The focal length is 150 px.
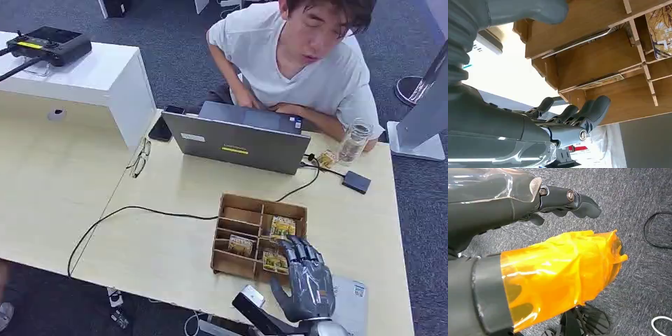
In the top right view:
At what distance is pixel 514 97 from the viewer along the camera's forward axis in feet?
1.540

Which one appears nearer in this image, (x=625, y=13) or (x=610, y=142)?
(x=625, y=13)

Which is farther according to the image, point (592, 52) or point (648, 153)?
point (648, 153)

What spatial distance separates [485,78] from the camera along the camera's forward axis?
0.346 m

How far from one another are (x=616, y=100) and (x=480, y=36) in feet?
0.683

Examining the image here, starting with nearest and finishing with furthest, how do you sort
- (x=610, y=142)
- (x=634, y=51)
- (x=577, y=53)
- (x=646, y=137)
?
(x=634, y=51) → (x=577, y=53) → (x=646, y=137) → (x=610, y=142)

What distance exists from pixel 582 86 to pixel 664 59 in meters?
0.095

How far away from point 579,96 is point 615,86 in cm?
5.7

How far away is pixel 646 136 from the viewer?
297mm

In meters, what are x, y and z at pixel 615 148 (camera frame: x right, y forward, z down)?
(0.203, 0.536, 0.235)

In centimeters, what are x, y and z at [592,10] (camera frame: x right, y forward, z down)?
(3.1, 13.8, -6.8)

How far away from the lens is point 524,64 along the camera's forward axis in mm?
309

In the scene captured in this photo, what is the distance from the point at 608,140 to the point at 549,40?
0.518 m

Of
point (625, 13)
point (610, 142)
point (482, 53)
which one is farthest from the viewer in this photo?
point (610, 142)

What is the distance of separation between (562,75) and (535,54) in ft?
0.172

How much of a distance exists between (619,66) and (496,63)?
0.230 metres

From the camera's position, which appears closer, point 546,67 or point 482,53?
point 546,67

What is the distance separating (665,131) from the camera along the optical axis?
0.284 metres

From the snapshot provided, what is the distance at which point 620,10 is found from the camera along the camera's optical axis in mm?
122

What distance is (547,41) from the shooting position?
6.12 inches

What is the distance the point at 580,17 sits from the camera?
0.144 m

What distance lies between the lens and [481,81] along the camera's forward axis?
0.353 metres

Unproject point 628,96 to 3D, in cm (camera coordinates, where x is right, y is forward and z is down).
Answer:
(10.0, 21.3, 1.8)
